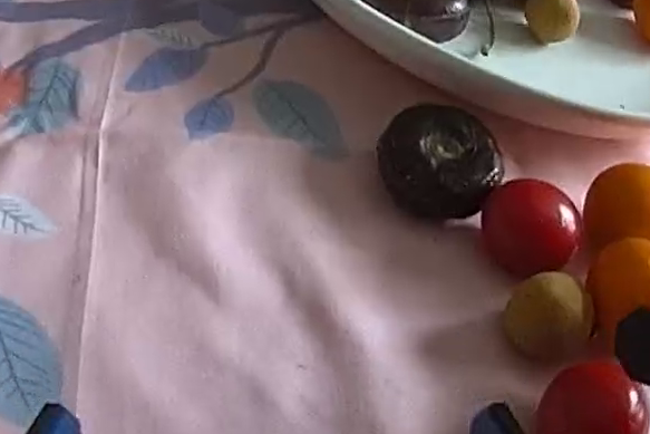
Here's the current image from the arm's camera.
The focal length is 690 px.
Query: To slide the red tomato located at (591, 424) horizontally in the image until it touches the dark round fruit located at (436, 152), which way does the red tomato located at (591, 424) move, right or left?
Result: left
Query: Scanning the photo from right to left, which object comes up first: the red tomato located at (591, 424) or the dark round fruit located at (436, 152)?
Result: the red tomato
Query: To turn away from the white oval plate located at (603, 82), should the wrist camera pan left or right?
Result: left
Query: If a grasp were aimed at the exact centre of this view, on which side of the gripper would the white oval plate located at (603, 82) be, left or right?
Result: right
